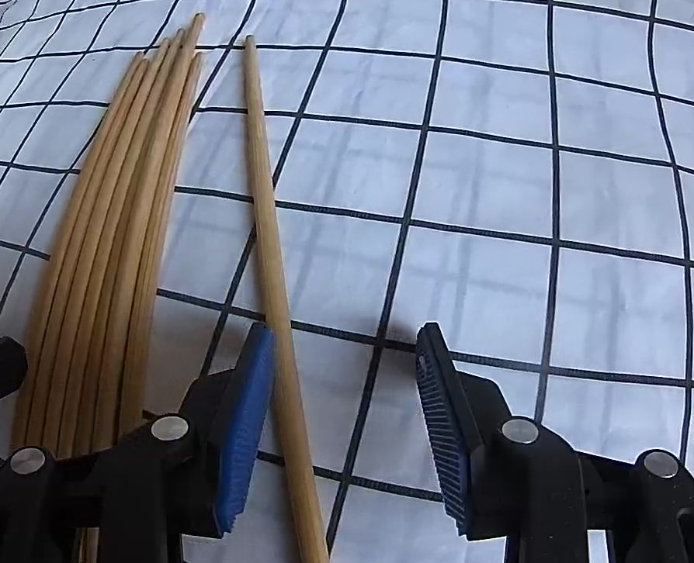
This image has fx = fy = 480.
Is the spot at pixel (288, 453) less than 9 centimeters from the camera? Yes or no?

no

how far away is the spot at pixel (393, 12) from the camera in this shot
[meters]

0.19 meters

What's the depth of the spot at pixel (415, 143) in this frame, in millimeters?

158 millimeters

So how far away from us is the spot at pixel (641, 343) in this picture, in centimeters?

12 centimeters

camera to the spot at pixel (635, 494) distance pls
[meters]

0.06 meters

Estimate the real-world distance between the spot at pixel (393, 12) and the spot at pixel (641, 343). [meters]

0.17 meters

